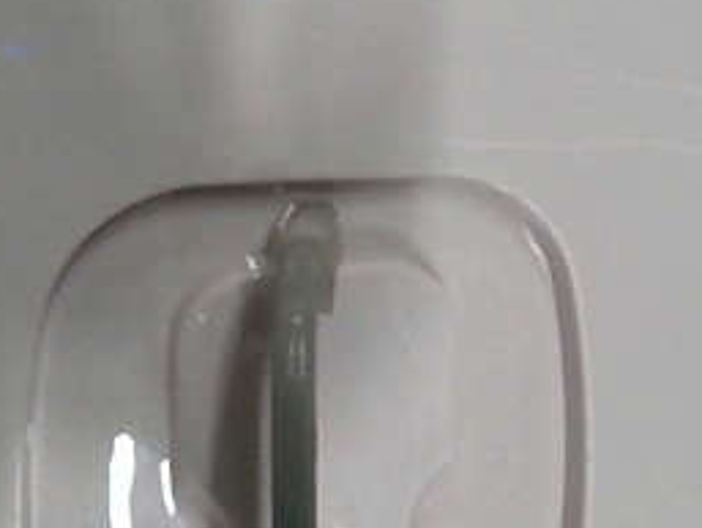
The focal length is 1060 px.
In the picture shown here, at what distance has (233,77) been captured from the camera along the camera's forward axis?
6.60 inches

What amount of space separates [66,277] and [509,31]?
0.083m

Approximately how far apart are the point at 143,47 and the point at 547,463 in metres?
0.104

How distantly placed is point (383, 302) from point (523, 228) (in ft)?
0.092

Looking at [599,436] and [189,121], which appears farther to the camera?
[599,436]

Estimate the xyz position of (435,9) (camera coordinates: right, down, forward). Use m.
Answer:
(0.014, -0.041, 0.171)

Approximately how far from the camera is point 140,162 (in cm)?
16.9

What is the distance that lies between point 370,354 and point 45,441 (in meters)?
0.057

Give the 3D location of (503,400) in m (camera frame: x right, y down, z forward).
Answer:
(0.028, 0.025, 0.194)

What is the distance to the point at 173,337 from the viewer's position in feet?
0.582

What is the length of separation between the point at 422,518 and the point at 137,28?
100 mm

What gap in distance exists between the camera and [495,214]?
0.607 ft

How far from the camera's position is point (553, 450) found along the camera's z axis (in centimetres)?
19.8

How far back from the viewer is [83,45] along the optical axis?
0.161 metres

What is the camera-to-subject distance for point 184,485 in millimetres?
183

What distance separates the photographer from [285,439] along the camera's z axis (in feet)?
0.529

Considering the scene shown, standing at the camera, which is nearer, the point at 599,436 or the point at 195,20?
the point at 195,20

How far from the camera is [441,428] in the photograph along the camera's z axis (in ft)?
0.630

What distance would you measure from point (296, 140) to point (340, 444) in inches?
2.14

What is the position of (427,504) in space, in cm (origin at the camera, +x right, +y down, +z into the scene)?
(1.4, 4.4, 19.5)
